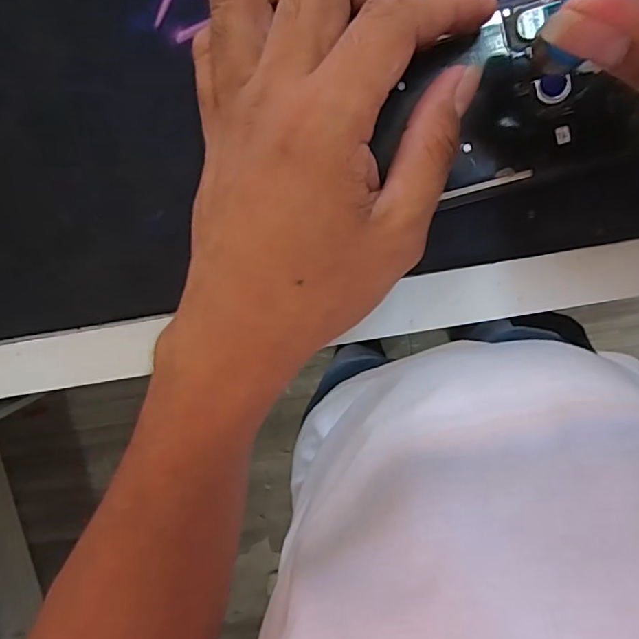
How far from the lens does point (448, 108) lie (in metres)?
0.187

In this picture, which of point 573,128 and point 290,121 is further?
point 573,128

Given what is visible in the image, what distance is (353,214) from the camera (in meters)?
0.176

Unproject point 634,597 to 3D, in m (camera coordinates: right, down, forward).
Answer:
(0.095, 0.083, 0.155)

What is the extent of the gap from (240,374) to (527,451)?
13.5 cm

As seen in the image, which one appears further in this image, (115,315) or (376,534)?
(115,315)

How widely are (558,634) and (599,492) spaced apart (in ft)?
0.228

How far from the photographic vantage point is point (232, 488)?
24.5 centimetres

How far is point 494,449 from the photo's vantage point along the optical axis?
24.3 cm

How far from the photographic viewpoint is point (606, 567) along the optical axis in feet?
0.552

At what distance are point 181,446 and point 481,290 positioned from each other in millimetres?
143

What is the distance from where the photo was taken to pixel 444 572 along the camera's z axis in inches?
6.97

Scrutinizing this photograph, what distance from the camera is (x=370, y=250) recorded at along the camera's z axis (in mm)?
183

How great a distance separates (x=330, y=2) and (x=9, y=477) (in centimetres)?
156.7

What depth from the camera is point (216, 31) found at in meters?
0.182

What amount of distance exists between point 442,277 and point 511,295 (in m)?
0.031

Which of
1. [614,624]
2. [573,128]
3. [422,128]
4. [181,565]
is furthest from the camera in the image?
[181,565]

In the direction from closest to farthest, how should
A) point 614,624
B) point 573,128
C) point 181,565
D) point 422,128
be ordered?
point 614,624, point 422,128, point 573,128, point 181,565

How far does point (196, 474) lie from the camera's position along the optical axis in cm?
21.7

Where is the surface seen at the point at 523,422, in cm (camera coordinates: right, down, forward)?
(10.1, 5.1, 25.7)

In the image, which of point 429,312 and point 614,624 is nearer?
point 614,624

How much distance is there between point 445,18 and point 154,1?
12.5cm

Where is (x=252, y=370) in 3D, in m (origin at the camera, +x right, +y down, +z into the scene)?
(-0.024, 0.019, 0.200)
